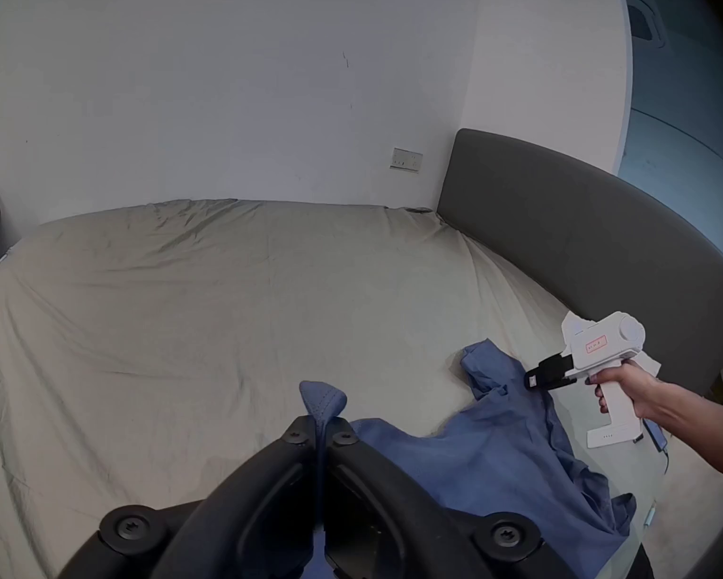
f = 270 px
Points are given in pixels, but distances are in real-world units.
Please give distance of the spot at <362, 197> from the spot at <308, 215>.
about 37.2 centimeters

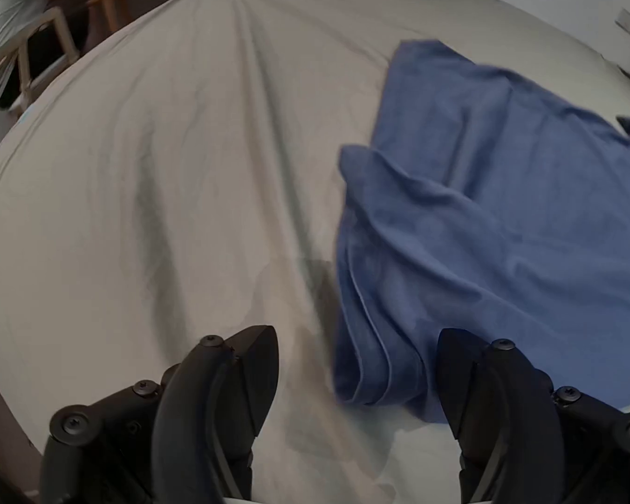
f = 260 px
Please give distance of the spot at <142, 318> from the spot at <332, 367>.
about 11.2 centimeters

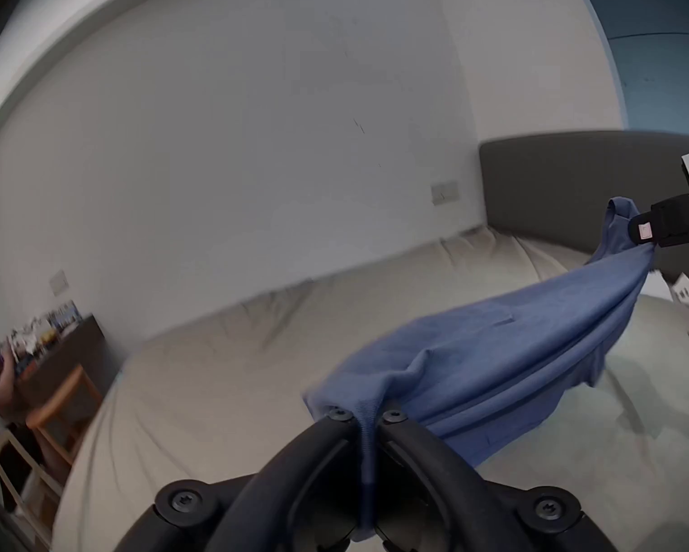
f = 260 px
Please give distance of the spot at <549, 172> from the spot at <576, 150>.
about 17.2 centimeters

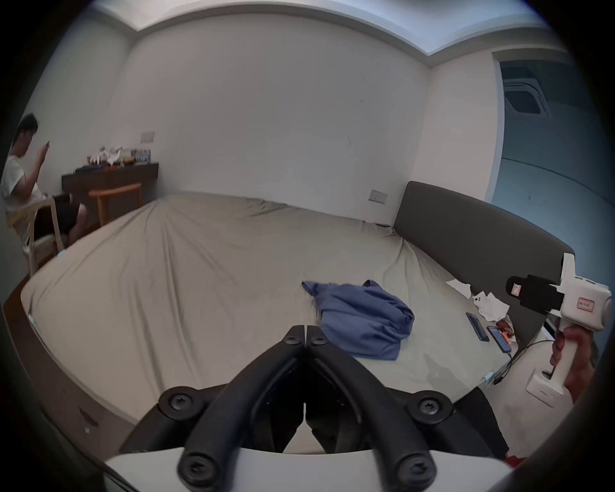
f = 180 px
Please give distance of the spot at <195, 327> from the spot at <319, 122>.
about 150.3 centimeters

